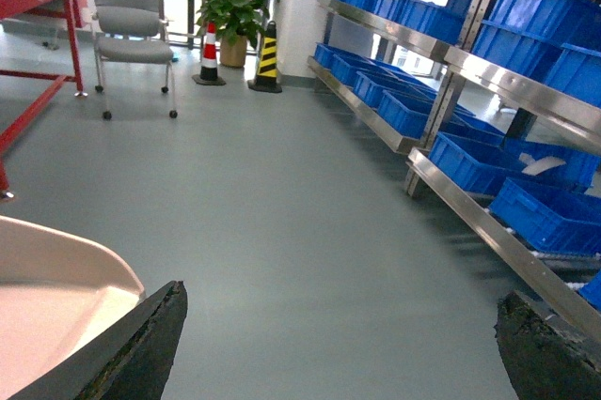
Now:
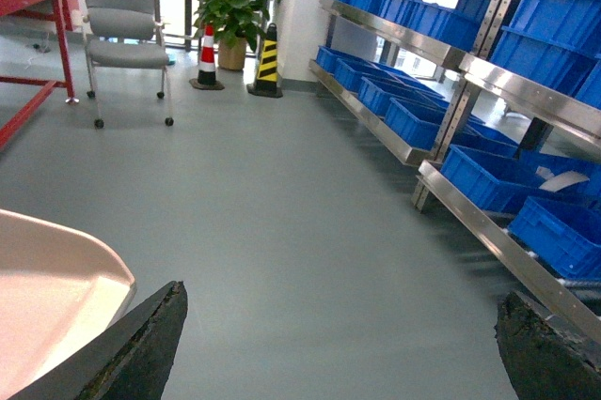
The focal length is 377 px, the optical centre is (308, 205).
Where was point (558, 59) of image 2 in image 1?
[530, 49]
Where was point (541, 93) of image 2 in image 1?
[515, 80]
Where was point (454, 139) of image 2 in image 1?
[442, 127]
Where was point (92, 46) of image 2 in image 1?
[101, 42]
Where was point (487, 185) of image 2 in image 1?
[469, 168]
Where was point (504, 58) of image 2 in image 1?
[484, 50]
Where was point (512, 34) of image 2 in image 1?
[491, 27]
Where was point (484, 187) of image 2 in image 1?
[467, 170]
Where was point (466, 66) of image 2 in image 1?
[451, 58]
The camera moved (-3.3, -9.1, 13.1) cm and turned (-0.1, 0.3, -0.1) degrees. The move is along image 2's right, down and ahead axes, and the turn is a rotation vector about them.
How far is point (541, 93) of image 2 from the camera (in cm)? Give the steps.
Match in image 1: (515, 80)
Lens distortion: small
With the camera's turn undone = (515, 80) rotated by (0.1, -0.3, 0.1) degrees = (513, 80)
Shift in x = 513 − 541 = -28 px
Pixels from centre = 513 − 308 = 205 px
Depth = (focal length × move right − pixels from centre × move ahead) / shift = (377 × (-3.3) − 205 × 13.1) / (-28) = (-1244.1 − 2685.5) / (-28) = -3929.6 / (-28) = 140.3 cm
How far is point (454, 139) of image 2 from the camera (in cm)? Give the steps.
Match in image 1: (442, 127)
Lens distortion: small
With the camera's turn undone = (442, 127) rotated by (0.1, -0.3, 0.1) degrees = (440, 127)
Shift in x = 440 − 454 = -14 px
Pixels from centre = 440 − 308 = 132 px
Depth = (focal length × move right − pixels from centre × move ahead) / shift = (377 × (-3.3) − 132 × 13.1) / (-14) = (-1244.1 − 1729.2) / (-14) = -2973.3 / (-14) = 212.4 cm
